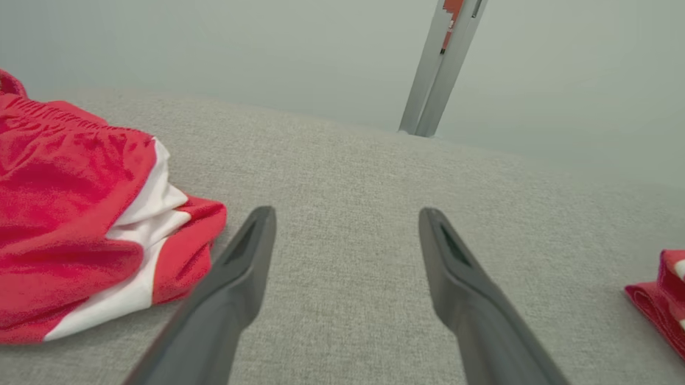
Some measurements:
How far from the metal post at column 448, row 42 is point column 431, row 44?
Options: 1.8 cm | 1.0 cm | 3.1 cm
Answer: 3.1 cm
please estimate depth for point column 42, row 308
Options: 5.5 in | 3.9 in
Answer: 5.5 in
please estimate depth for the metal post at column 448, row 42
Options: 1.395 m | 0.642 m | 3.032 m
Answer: 0.642 m
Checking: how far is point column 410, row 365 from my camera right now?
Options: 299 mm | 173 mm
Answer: 173 mm
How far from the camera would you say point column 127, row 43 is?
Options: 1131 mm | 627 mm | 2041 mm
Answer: 627 mm
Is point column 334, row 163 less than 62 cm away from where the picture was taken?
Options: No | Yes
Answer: Yes
